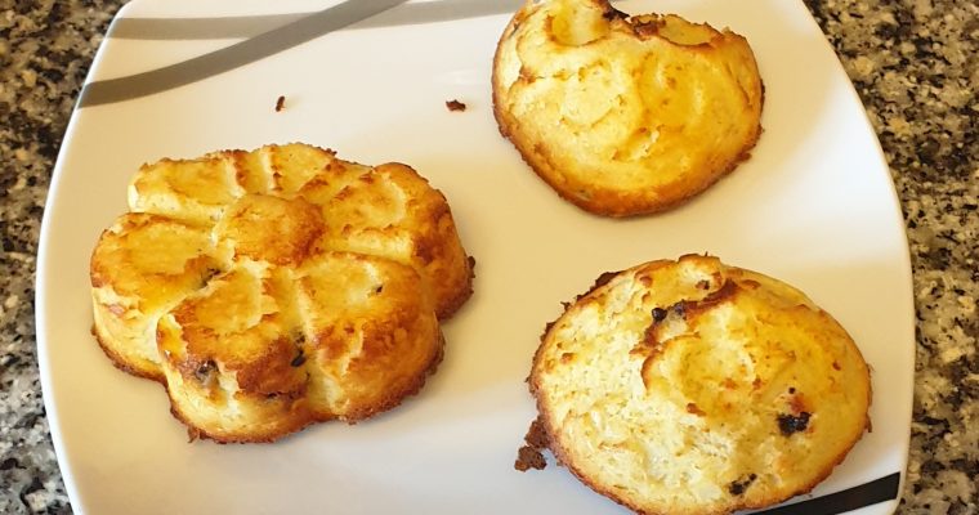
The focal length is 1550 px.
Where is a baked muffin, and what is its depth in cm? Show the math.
Pixel: (278, 289)
Edge pixels: (93, 296), (472, 276)
Apparent size = sqrt((472 - 93)^2 + (296 - 276)^2) = 380 px
True size: about 8.3 cm
Depth = focal length * true size / apparent size = 1550 * 8.3 / 380 = 33.9 cm
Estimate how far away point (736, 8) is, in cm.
39.9
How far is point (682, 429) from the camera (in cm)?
31.2
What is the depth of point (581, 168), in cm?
36.6
